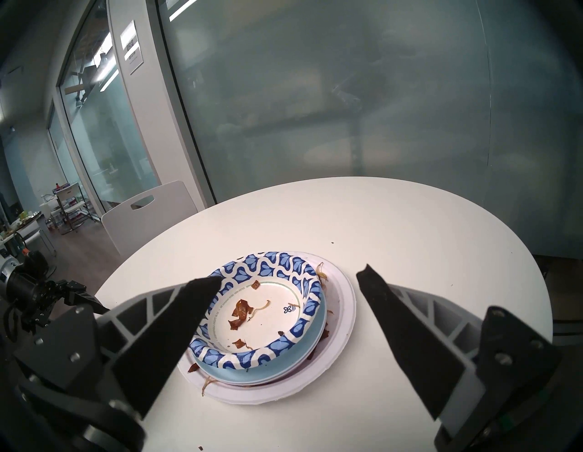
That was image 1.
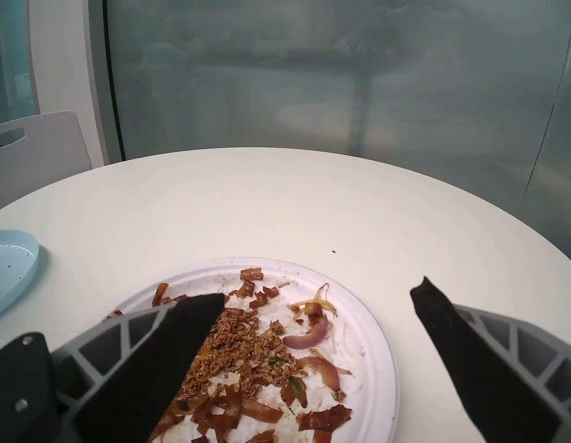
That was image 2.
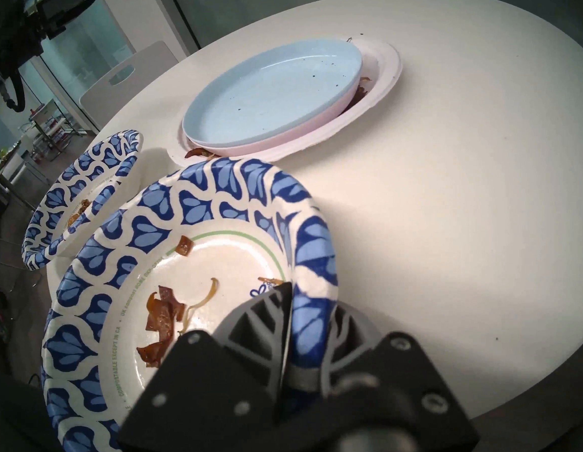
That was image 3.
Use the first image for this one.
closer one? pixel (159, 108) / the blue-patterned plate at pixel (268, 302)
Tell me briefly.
It looks like the blue-patterned plate at pixel (268, 302) is nearer.

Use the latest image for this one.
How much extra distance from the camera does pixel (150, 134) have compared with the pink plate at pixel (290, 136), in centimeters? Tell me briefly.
Roughly 16.6 centimeters farther from the camera.

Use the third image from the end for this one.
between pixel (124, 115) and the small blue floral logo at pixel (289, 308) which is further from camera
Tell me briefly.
Pixel (124, 115) is the more distant one.

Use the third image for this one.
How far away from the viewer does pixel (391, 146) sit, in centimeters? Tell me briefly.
Around 17.2 centimeters.

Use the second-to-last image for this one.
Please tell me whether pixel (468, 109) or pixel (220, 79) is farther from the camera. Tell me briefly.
Probably pixel (220, 79).

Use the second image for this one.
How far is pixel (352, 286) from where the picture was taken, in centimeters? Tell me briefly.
33.0 centimeters.

